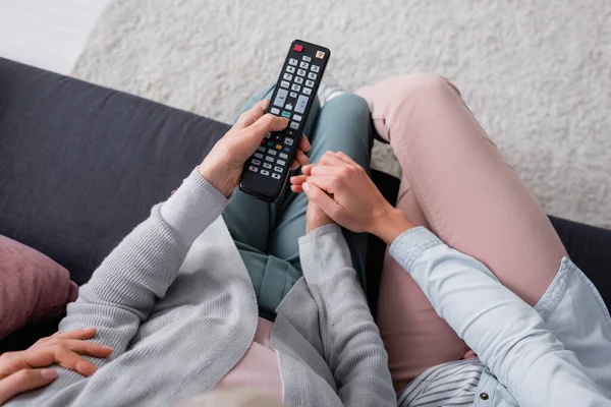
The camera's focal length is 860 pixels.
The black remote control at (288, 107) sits 1.07 m from the camera.
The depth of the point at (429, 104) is 1.13 m.
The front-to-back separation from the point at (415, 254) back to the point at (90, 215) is 0.16 m.
